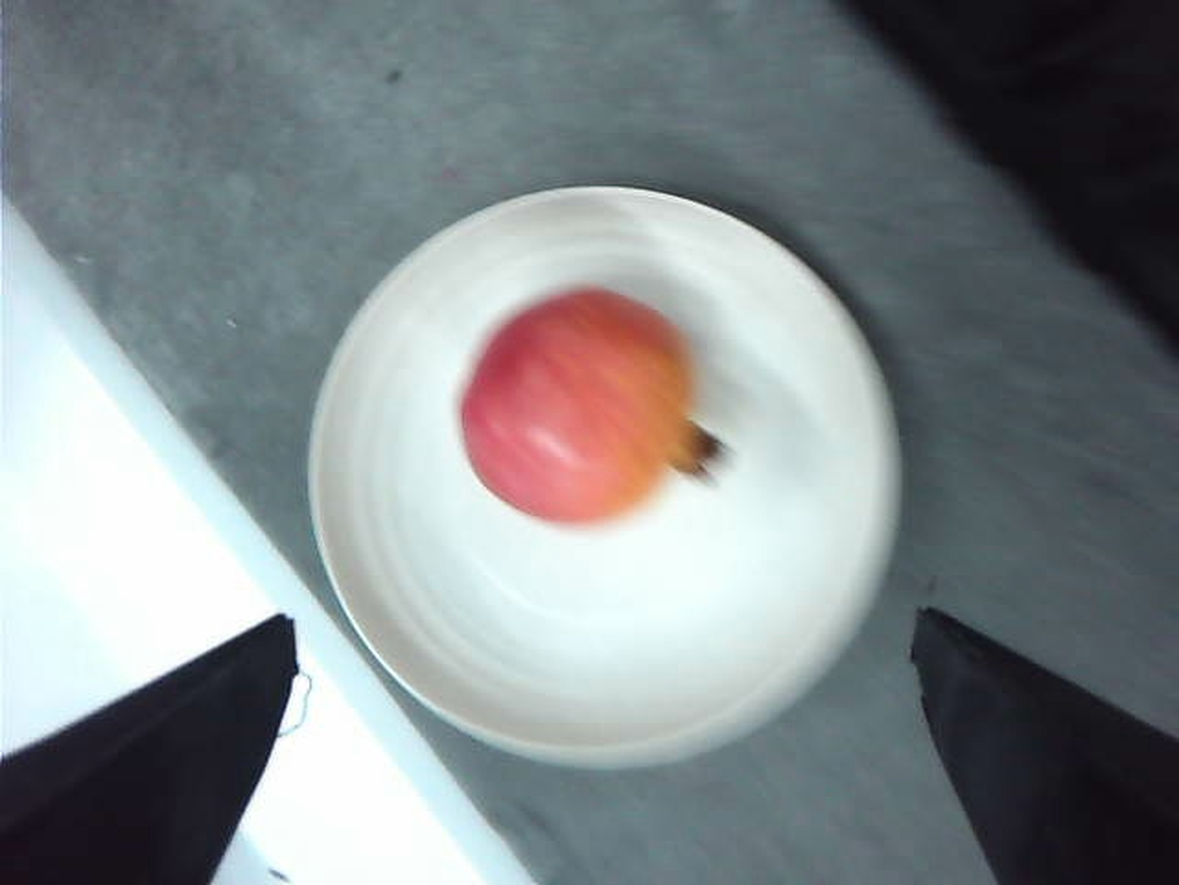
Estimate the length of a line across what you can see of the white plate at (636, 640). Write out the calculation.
Actual span ≈ 21.1 cm
Edge pixels: (310, 476), (898, 476)
Span in the image = 898 - 310 = 588 px
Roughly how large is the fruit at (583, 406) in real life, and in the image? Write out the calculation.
Actual span ≈ 7.3 cm
Edge pixels: (467, 445), (692, 370)
Span in the image = sqrt((692 - 467)^2 + (445 - 370)^2) = 237 px
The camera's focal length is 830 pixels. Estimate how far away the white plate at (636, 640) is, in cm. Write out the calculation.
Distance = focal length * actual span / span in the image = 830 * 21.1 / 588 = 29.8 cm
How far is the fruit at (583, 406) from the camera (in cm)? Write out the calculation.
Distance = focal length * actual span / span in the image = 830 * 7.3 / 237 = 25.6 cm
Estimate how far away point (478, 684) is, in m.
0.304
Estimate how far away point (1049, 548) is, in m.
0.291
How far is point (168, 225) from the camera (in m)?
0.325
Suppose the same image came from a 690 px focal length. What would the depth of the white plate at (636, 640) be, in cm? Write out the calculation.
Distance = focal length * actual span / span in the image = 690 * 21.1 / 588 = 24.8 cm
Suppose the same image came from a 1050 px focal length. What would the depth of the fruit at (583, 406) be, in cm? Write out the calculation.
Distance = focal length * actual span / span in the image = 1050 * 7.3 / 237 = 32.3 cm
